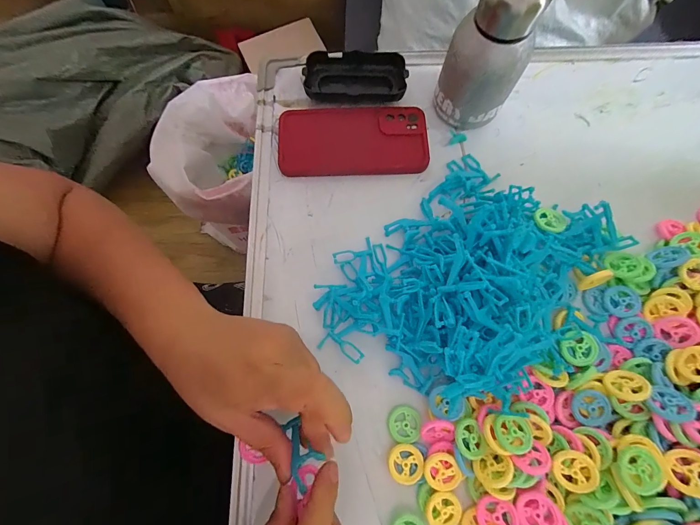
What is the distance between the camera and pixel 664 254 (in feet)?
0.975

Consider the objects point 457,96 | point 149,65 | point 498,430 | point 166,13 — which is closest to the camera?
point 498,430

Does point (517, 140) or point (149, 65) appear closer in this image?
point (517, 140)

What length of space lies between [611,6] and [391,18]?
1.152 feet

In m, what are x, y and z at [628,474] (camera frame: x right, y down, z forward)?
(0.200, 0.152, 0.228)

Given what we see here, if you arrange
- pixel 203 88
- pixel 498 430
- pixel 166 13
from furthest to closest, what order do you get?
1. pixel 166 13
2. pixel 203 88
3. pixel 498 430

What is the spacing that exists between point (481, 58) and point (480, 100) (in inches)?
1.65

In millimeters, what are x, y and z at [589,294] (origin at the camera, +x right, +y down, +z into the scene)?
(234, 31, 311)

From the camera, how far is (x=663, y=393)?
252mm

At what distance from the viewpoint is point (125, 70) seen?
831 mm

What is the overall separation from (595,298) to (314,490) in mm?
301

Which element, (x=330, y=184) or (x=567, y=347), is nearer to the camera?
(x=567, y=347)

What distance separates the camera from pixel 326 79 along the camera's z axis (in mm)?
370

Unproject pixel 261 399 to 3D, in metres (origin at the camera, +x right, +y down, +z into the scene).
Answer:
(-0.053, 0.082, 0.189)

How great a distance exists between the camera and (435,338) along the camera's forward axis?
27.4 centimetres

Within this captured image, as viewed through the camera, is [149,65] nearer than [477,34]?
No

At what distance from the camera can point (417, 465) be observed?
265mm

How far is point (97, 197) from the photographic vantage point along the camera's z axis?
1.024ft

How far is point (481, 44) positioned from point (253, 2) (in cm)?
95.6

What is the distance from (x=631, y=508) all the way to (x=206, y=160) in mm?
675

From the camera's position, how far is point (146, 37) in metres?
0.843

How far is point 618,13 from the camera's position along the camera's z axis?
0.522 m

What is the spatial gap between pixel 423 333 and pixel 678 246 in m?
0.259
